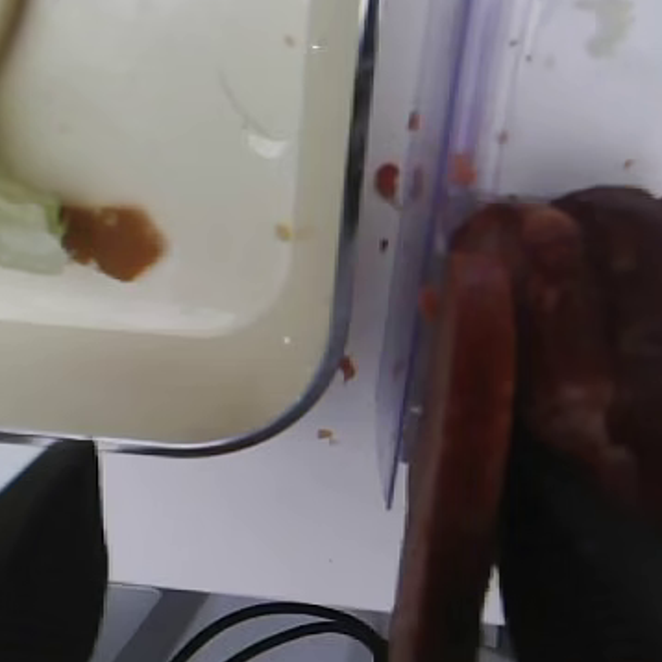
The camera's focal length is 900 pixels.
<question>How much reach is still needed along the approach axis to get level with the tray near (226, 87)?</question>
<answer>5.7 centimeters</answer>
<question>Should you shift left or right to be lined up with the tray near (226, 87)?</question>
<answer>left</answer>
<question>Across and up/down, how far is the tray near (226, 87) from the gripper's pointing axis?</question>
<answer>left 1.3 centimeters, up 4.6 centimeters</answer>
